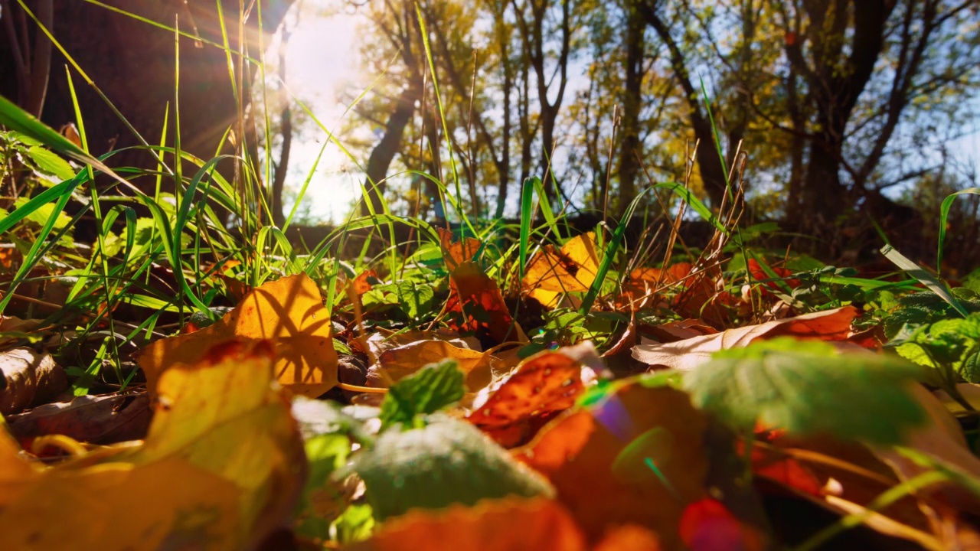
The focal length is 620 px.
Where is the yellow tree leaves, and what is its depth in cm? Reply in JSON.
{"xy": [261, 321], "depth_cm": 25.1}
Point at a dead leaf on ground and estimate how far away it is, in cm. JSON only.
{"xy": [747, 335], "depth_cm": 23.2}
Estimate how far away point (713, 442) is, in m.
0.129
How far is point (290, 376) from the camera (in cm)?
22.9
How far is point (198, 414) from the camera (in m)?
0.125
